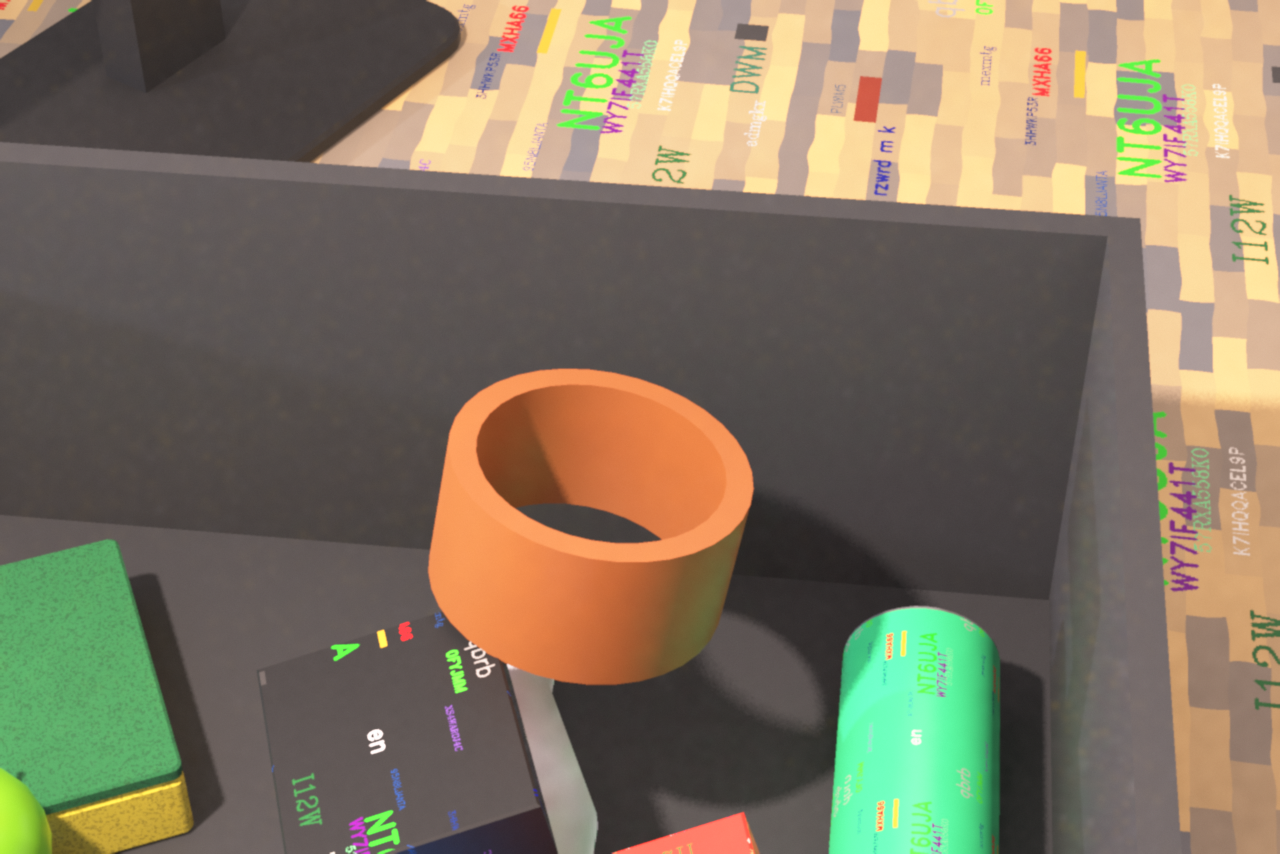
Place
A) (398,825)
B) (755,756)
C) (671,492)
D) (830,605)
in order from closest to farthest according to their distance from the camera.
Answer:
(398,825), (671,492), (755,756), (830,605)

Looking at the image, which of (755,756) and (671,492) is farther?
(755,756)

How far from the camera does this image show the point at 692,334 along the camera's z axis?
0.797 m

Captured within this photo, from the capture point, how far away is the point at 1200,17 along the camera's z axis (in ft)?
3.795

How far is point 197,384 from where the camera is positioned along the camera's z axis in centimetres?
84.0

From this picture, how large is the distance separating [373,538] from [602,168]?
0.841ft

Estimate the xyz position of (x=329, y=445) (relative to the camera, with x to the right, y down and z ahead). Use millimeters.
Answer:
(-112, 7, 852)

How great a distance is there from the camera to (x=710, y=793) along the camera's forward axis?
0.796 meters

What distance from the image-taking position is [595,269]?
783mm

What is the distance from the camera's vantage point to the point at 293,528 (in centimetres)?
88.3

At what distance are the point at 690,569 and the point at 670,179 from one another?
40.6 cm

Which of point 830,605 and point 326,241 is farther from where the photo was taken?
point 830,605

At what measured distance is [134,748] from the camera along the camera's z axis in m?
0.768

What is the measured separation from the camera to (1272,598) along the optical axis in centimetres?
86.6

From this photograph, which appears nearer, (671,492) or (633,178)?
(671,492)

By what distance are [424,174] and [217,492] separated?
6.67 inches

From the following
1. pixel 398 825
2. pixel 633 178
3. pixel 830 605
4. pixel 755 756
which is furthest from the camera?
pixel 633 178

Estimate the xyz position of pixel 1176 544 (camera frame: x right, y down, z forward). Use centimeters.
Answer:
(20.1, 4.4, 88.7)

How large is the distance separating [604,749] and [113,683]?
0.167m

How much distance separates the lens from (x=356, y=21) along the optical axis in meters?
1.139

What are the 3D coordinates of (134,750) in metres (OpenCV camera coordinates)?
(-0.164, 0.105, 0.767)

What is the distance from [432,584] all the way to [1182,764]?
27.3cm

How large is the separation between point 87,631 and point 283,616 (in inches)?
3.08
